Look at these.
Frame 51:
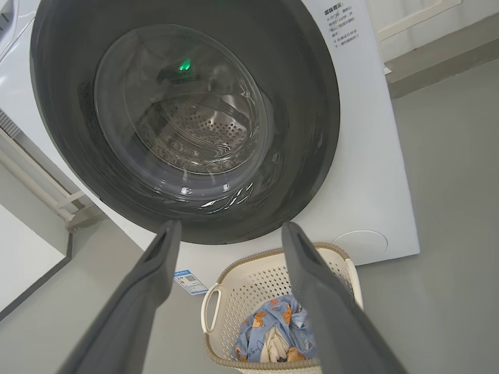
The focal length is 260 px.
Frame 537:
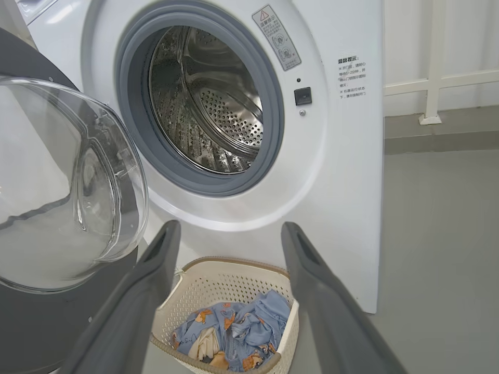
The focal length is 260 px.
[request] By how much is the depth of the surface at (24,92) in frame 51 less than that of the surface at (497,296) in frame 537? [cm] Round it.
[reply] 15 centimeters
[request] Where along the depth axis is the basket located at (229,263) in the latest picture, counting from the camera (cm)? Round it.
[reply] 58 centimeters
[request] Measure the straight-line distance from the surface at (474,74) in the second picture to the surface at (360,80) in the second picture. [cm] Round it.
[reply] 86 centimeters
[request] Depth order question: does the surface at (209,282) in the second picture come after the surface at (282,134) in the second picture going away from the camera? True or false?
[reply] True
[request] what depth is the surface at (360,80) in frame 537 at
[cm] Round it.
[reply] 30 centimeters
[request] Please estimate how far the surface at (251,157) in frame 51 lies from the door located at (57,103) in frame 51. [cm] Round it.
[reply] 32 centimeters
